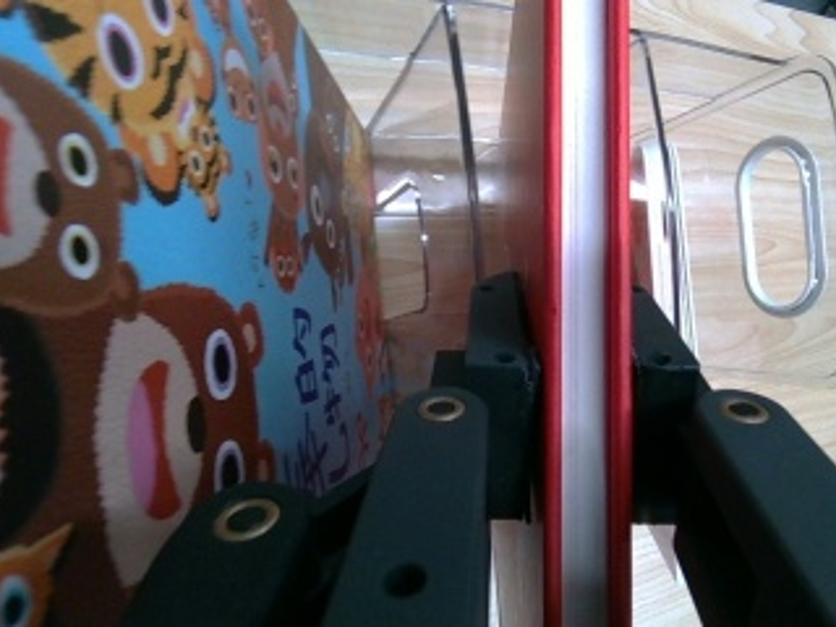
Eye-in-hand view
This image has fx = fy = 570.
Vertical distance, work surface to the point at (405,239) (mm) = 0
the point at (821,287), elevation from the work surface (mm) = 135
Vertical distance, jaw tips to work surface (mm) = 197
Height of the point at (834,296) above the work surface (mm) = 139
